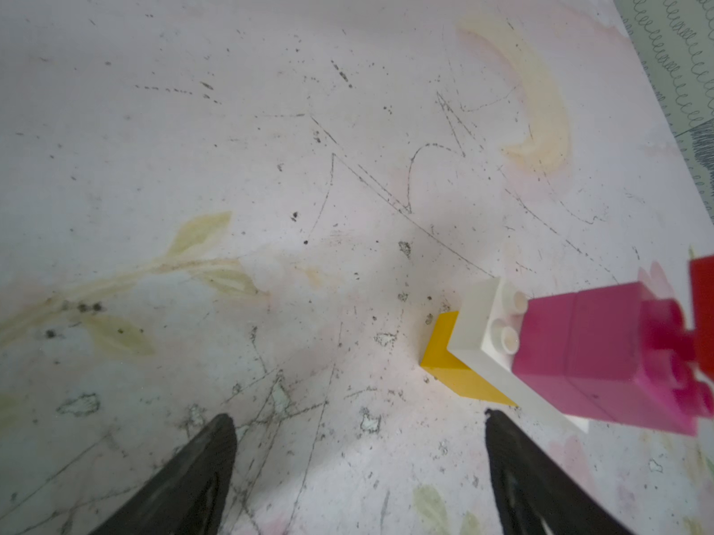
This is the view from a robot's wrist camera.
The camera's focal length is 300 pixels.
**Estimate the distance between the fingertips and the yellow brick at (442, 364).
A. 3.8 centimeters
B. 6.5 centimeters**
B

